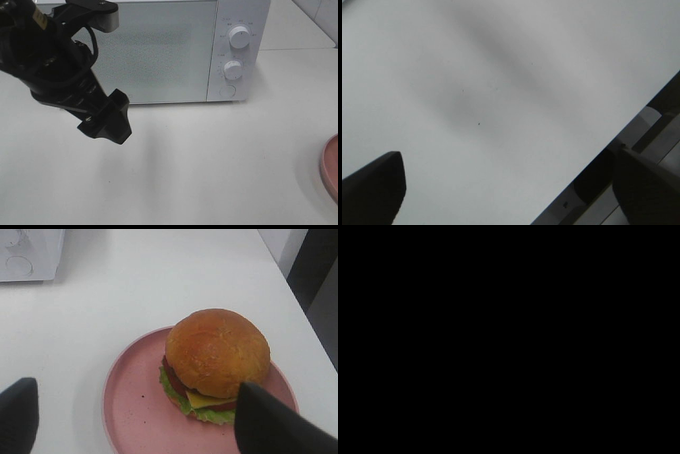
### find the forward offset of the burger at (x=218, y=351) from the fingertips along the gripper's pointing direction
(Unit: mm) Number only.
181

### Please find the distance between the pink plate at (x=134, y=430) and the gripper's fingertips. (Unit: mm) Number only.
253

### Does the burger at (x=218, y=351) lie on the left-hand or right-hand side of the gripper?
right

